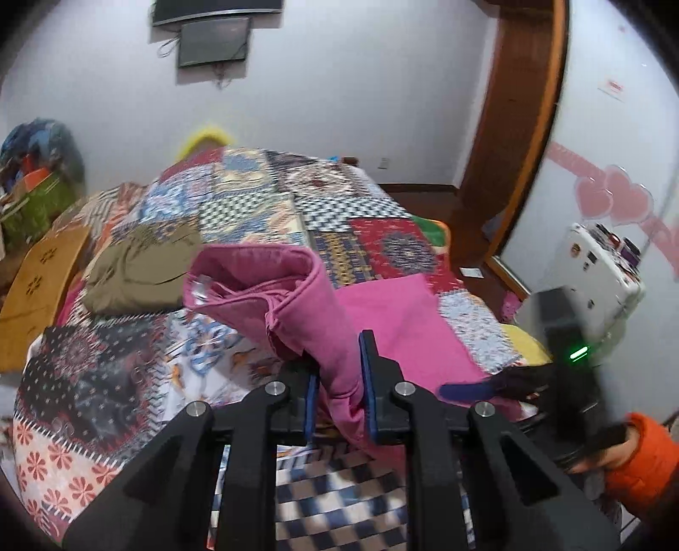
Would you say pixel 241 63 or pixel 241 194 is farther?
pixel 241 63

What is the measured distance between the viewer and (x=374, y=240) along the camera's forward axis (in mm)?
473

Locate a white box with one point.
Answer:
[603,276]

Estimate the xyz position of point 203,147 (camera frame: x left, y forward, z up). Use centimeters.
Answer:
(81.2, 127.7, 76.0)

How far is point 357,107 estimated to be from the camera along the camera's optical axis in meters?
1.490

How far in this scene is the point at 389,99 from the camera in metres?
1.519

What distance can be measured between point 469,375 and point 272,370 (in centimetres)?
22.0

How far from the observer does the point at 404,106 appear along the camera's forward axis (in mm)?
1589

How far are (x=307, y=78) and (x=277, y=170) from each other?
1.047 metres

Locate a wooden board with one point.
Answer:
(38, 280)

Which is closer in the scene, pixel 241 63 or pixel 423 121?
pixel 241 63

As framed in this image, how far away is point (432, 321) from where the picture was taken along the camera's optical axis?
327 millimetres

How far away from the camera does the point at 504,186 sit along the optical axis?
5.635ft

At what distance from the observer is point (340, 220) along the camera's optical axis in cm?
50.5

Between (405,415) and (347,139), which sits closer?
(405,415)

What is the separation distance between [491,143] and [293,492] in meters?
2.425

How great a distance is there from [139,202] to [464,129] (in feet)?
7.989

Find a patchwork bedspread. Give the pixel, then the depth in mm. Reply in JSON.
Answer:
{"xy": [369, 229], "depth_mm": 498}

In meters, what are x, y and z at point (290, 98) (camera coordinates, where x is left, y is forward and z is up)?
(0.293, 1.295, 1.061)

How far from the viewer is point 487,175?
6.117 feet
